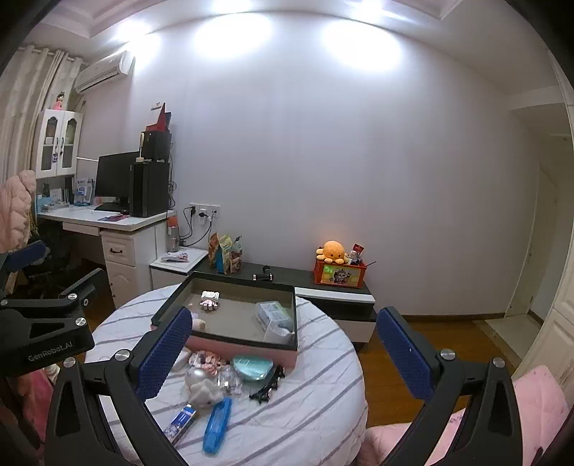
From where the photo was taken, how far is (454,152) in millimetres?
1290

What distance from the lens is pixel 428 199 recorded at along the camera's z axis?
4.665ft

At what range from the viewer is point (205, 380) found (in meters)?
0.264

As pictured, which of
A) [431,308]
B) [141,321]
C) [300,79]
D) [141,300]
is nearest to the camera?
[141,321]

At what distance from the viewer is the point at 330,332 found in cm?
47.6

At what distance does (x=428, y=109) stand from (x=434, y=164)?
46.5cm

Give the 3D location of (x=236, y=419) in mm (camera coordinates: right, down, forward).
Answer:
(-67, 251, 243)

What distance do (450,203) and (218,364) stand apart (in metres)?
1.916

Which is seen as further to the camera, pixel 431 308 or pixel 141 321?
pixel 431 308

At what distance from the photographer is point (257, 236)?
1571 mm

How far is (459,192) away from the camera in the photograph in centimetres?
137.5

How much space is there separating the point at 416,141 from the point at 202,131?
1.589 metres

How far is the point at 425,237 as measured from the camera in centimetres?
150.2

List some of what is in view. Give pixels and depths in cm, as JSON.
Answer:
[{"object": "striped tube", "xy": [181, 423], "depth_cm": 20.4}, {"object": "blue case", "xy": [217, 425], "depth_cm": 21.8}, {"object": "teal compact", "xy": [252, 368], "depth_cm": 32.1}, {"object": "round table", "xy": [316, 405], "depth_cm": 28.1}, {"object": "pink-sided tray", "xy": [248, 350], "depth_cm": 35.2}]

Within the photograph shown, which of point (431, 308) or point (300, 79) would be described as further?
point (431, 308)

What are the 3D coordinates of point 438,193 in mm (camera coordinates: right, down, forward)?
(1234, -412, 1399)

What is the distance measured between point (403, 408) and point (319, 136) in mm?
1780

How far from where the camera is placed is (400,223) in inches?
58.58
